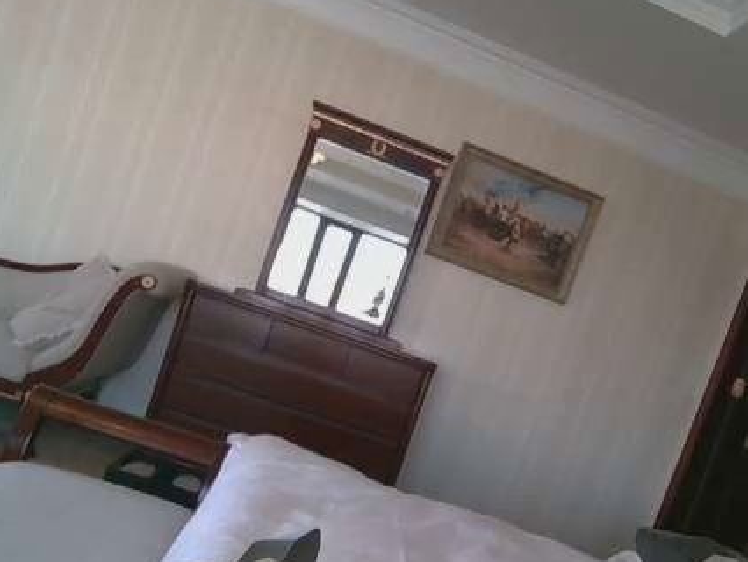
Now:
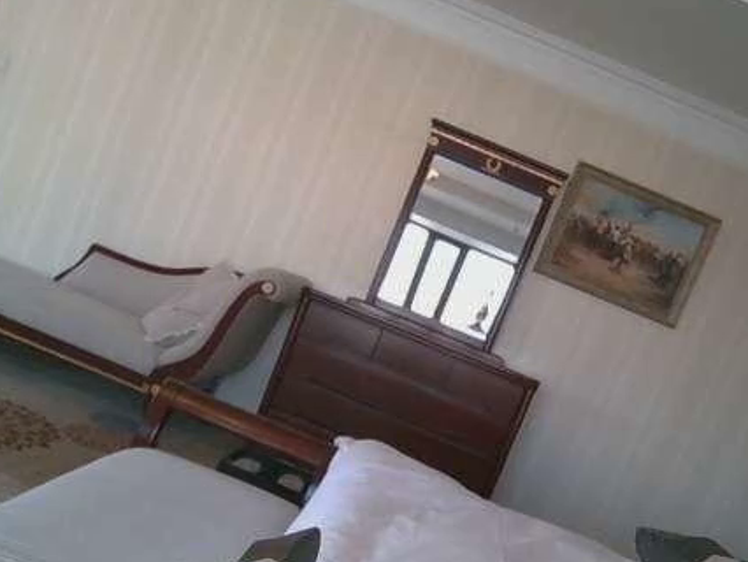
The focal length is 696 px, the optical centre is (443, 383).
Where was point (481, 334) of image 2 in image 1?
[378, 319]
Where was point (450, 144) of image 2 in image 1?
[333, 127]
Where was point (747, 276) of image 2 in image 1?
[629, 251]
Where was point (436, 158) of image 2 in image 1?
[320, 142]
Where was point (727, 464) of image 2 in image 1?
[621, 433]
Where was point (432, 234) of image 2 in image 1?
[323, 219]
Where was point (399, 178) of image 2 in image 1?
[282, 162]
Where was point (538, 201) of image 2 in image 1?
[425, 183]
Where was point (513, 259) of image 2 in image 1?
[405, 241]
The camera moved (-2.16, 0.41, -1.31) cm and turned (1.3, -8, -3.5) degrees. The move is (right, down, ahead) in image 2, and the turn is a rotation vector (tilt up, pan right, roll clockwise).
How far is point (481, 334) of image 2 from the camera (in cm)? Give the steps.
Same point in image 1: (378, 319)
Lens distortion: small
Corrected for the turn = (378, 319) rotated by (-1.3, 8, 3.5) degrees = (479, 334)
Parallax in x = 479 − 481 = -2 px, too small to triangulate
Depth by eye ≈ 359.4 cm
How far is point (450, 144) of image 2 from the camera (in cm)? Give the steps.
Same point in image 1: (333, 127)
Lens distortion: small
Corrected for the turn = (333, 127) rotated by (-1.3, 8, 3.5) degrees = (447, 144)
Parallax in x = 447 − 450 = -3 px, too small to triangulate
Depth by eye ≈ 345.5 cm
